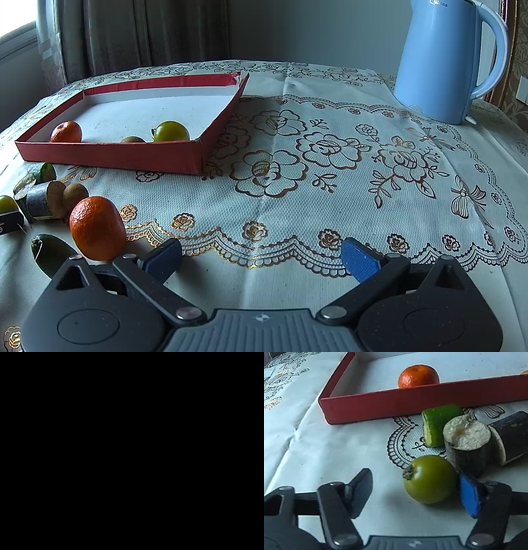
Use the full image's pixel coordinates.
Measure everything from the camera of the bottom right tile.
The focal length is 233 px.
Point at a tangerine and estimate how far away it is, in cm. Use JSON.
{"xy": [419, 376], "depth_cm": 23.9}
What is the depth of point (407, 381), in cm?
23.9
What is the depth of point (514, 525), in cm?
12.6
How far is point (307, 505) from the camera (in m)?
0.092
